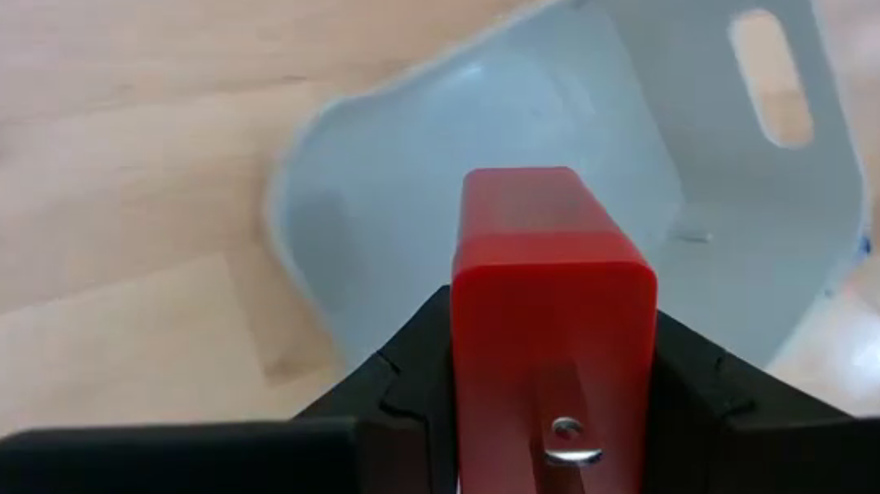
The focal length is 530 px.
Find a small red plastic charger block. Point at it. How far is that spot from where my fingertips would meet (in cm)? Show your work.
Where the fingertips would meet: at (528, 305), depth: about 11.0 cm
Small red plastic charger block: at (553, 289), depth: about 7.0 cm
Forward = object depth - fingertip depth = 7.0 - 11.0 = -4.0 cm
Right of the fingertips: about 0.0 cm
Down from the fingertips: about -0.9 cm
Distance = sqrt(forward^2 + right^2 + down^2) = sqrt((-4.0)^2 + 0.0^2 + (-0.9)^2) = 4.1 cm
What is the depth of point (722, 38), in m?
0.207
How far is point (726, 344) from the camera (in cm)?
18.9
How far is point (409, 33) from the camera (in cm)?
19.5
